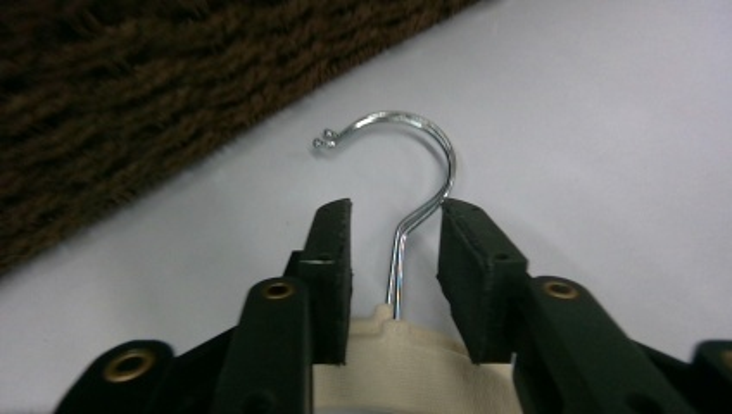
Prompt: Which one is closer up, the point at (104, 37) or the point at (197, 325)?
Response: point at (104, 37)

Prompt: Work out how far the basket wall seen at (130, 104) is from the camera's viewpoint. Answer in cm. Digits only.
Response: 10.8

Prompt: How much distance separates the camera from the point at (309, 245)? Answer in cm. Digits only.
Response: 7.8

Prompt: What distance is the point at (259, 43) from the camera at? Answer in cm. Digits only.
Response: 12.0

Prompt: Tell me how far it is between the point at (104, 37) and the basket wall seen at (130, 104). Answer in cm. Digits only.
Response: 2.0

